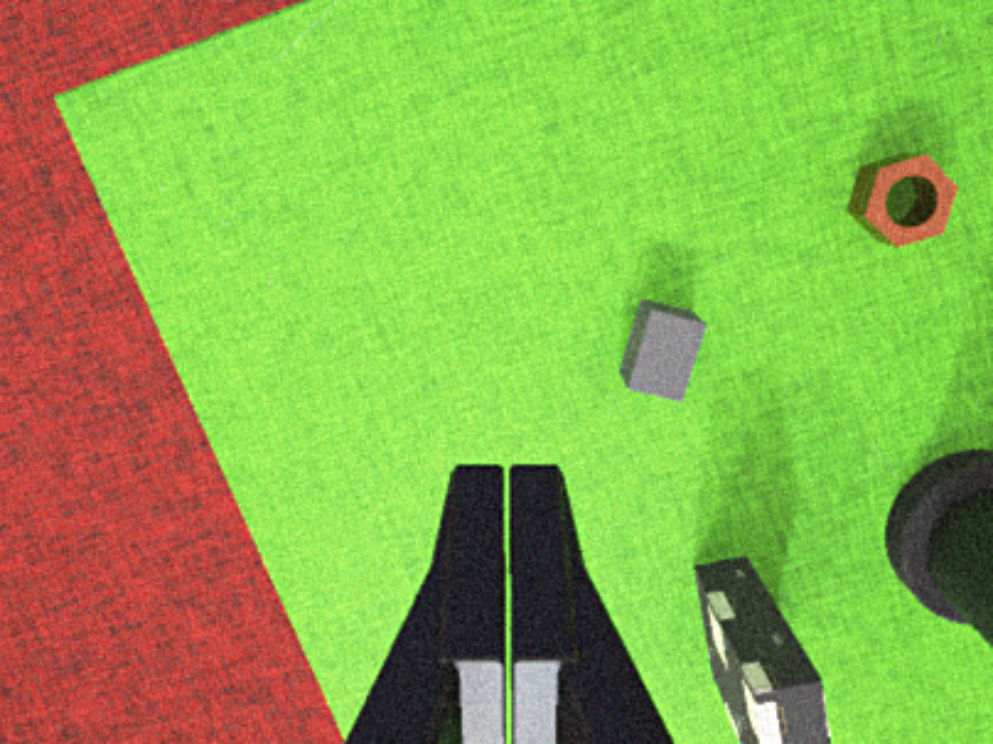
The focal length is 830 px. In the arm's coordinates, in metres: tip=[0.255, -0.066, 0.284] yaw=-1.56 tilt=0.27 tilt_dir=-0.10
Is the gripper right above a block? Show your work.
Block: pixel (662, 349)
Spot straight below the gripper: (489, 269)
Error right in the picture: about 0.080 m
Error up in the picture: about -0.035 m
Picture right, in the arm's axes = (cos(yaw), sin(yaw)) = (cos(-1.56), sin(-1.56)) = (0.011, -1.000)
Picture up, in the arm's axes = (-sin(yaw), cos(yaw)) = (1.000, 0.011)
Move = error right * picture right + error up * picture up = 0.080 * (0.011, -1.000) + (-0.035) * (1.000, 0.011) = (-0.034, -0.080) m
Target = tip + move = (0.255, -0.066) + (-0.034, -0.080) = (0.221, -0.146) m
Length of the move = sqrt((-0.034)^2 + (-0.080)^2) = 0.087 m
Lined up (within 0.02 m)? 0.087 >= 0.02, so no
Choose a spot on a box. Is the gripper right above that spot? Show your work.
Box: pixel (768, 693)
Spot straight below the gripper: (489, 269)
Error right in the picture: about 0.110 m
Error up in the picture: about -0.161 m
Picture right, in the arm's axes = (cos(yaw), sin(yaw)) = (cos(-1.56), sin(-1.56)) = (0.011, -1.000)
Picture up, in the arm's axes = (-sin(yaw), cos(yaw)) = (1.000, 0.011)
Move = error right * picture right + error up * picture up = 0.110 * (0.011, -1.000) + (-0.161) * (1.000, 0.011) = (-0.160, -0.112) m
Target = tip + move = (0.255, -0.066) + (-0.160, -0.112) = (0.095, -0.178) m
Length of the move = sqrt((-0.160)^2 + (-0.112)^2) = 0.195 m
Lined up (within 0.02 m)? 0.195 >= 0.02, so no
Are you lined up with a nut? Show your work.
Nut: pixel (925, 200)
Spot straight below the gripper: (489, 269)
Error right in the picture: about 0.207 m
Error up in the picture: about 0.032 m
Picture right, in the arm's axes = (cos(yaw), sin(yaw)) = (cos(-1.56), sin(-1.56)) = (0.011, -1.000)
Picture up, in the arm's axes = (-sin(yaw), cos(yaw)) = (1.000, 0.011)
Move = error right * picture right + error up * picture up = 0.207 * (0.011, -1.000) + 0.032 * (1.000, 0.011) = (0.034, -0.207) m
Target = tip + move = (0.255, -0.066) + (0.034, -0.207) = (0.289, -0.273) m
Length of the move = sqrt(0.034^2 + (-0.207)^2) = 0.210 m
Lined up (within 0.02 m)? 0.210 >= 0.02, so no
